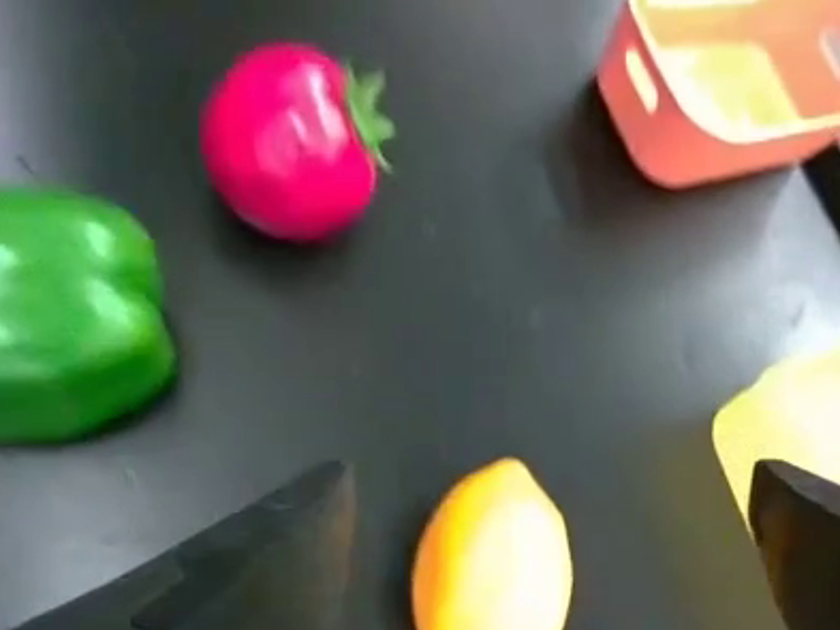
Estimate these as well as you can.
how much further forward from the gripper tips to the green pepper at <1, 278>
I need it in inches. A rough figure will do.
Approximately 4 in.

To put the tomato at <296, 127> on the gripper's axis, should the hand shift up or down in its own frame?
In the gripper's own frame, pointing straight at the tomato at <296, 127> requires the gripper to move up.

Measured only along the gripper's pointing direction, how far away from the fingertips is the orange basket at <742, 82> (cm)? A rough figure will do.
About 37 cm along the axis.

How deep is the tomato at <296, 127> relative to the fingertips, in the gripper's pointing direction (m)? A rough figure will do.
Something like 0.16 m.

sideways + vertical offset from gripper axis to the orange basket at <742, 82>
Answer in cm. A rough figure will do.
The gripper should go 14 cm to the right and 8 cm up.

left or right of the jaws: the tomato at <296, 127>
For the tomato at <296, 127>, it's left.

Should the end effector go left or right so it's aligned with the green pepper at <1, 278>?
Confirmed: left.

